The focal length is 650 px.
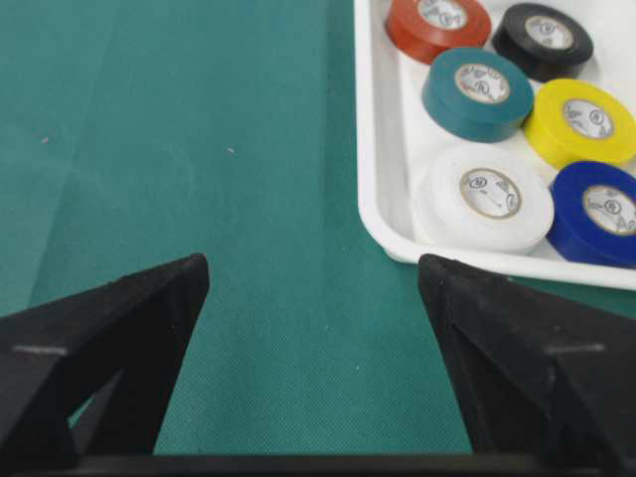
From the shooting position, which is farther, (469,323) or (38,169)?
(38,169)

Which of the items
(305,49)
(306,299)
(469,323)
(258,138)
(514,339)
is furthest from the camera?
(305,49)

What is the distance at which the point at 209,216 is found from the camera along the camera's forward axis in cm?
35.0

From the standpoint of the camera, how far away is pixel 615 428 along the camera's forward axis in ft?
0.26

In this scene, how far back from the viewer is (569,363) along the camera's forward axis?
8.4cm

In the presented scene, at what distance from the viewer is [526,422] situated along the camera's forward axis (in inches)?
4.67

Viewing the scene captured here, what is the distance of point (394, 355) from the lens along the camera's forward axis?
32.3 cm

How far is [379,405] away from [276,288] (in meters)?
0.08

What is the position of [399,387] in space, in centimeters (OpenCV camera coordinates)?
(4.2, 6.7, 31.4)

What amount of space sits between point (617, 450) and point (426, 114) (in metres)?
0.36

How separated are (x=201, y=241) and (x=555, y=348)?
26.8 centimetres

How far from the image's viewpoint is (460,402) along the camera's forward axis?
0.13m

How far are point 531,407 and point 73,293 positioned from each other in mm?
247

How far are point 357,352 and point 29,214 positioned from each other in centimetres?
18.1

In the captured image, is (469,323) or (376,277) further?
(376,277)

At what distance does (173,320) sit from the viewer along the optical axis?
13.2 cm

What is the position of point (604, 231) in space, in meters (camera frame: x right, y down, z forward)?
(0.164, -0.010, 0.364)

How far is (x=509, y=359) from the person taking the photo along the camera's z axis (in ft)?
0.33

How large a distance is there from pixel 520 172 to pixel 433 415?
0.514 feet

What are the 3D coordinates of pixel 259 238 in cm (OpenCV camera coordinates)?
(-2.9, -0.6, 34.8)

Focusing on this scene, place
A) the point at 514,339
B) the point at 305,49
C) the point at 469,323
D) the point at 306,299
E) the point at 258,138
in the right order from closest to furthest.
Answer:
the point at 514,339 → the point at 469,323 → the point at 306,299 → the point at 258,138 → the point at 305,49

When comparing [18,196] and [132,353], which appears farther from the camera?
[18,196]

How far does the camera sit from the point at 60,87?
382mm
